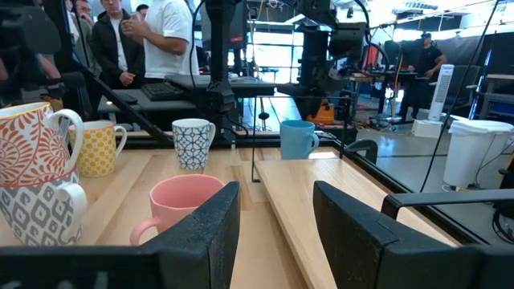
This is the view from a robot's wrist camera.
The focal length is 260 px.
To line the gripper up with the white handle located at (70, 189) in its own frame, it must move 104 millimeters down.
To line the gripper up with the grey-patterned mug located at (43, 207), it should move 262 millimeters left and 120 millimeters down.
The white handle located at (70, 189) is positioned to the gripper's left.
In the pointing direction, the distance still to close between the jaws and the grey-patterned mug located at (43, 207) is 161 millimeters.
